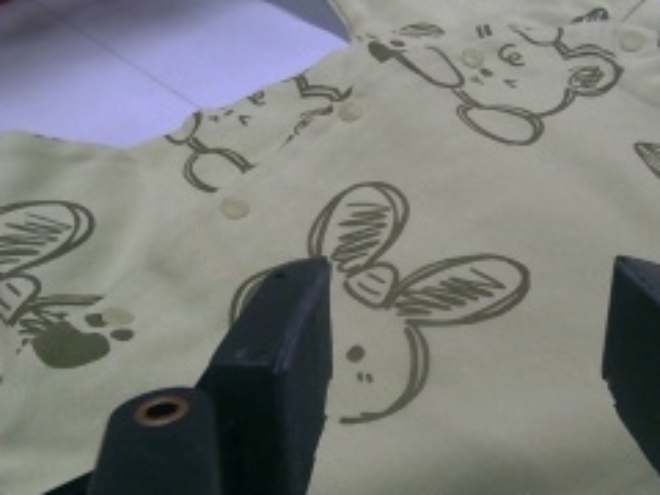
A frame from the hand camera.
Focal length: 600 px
If I'm looking through this camera, how far away is the point at (x=86, y=369)?
A: 3.1 inches
B: 7.0 inches
C: 4.6 inches
-> B: 7.0 inches
Is it the point at (x=31, y=31) or the point at (x=347, y=237) that's closer to the camera?
A: the point at (x=31, y=31)
B: the point at (x=347, y=237)
-> B: the point at (x=347, y=237)
Which would the camera see as farther away: the point at (x=532, y=490) or the point at (x=356, y=64)?
A: the point at (x=532, y=490)
B: the point at (x=356, y=64)
-> B: the point at (x=356, y=64)
closest to cam between the point at (x=177, y=61) and the point at (x=435, y=378)?
A: the point at (x=177, y=61)
B: the point at (x=435, y=378)
-> B: the point at (x=435, y=378)
